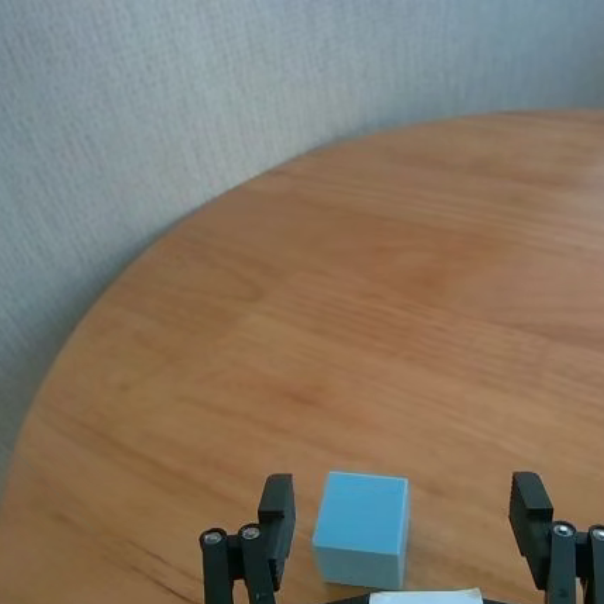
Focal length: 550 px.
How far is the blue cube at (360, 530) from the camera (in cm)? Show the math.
True span ≈ 4.0 cm
Edges: (355, 584), (366, 475)
Apparent span = sqrt((366 - 355)^2 + (584 - 475)^2) = 110 px
Depth = focal length * true span / apparent span = 550 * 4.0 / 110 = 20.0 cm
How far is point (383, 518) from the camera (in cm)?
19.3
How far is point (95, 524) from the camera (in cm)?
23.5
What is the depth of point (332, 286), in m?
0.341
